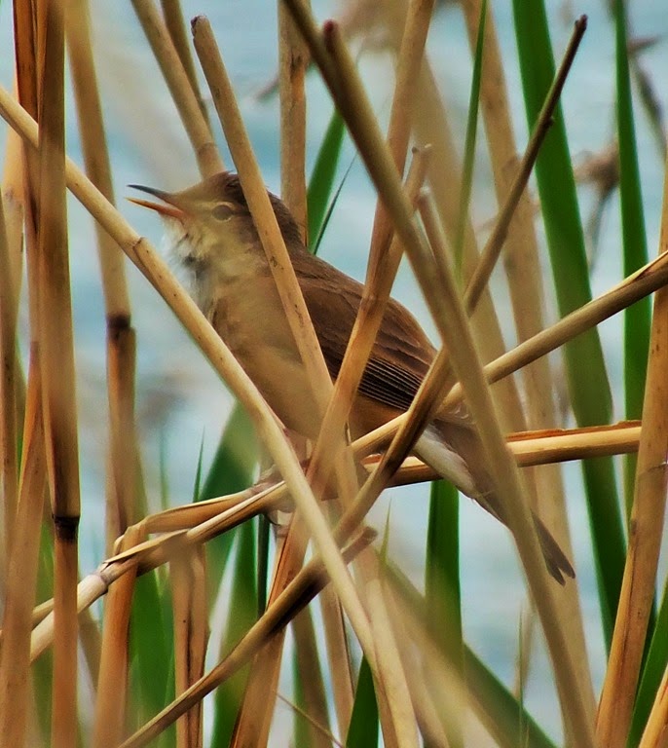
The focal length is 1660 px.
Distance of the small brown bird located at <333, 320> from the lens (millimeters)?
388mm
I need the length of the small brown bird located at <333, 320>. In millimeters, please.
128mm
